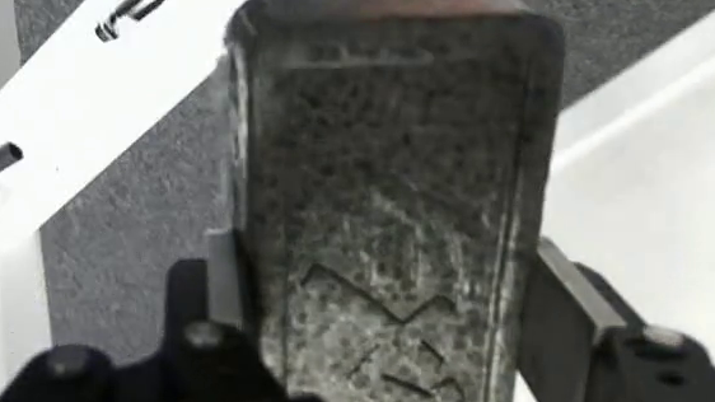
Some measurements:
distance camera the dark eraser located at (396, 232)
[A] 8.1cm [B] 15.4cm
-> B
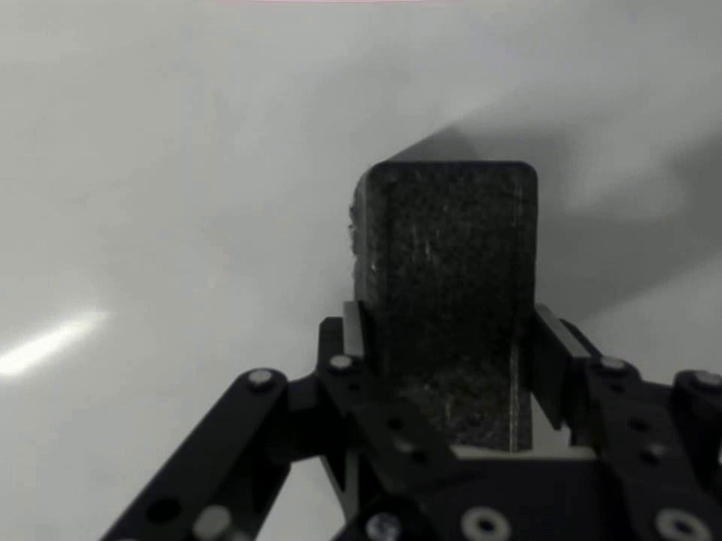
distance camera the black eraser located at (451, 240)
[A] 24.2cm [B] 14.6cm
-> B
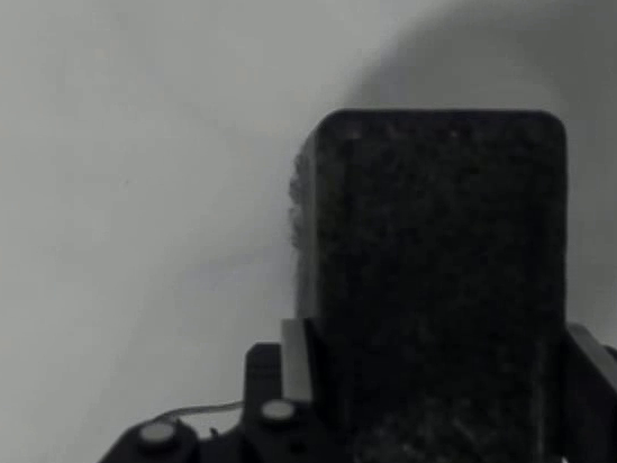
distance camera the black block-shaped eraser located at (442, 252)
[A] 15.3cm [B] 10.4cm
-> A
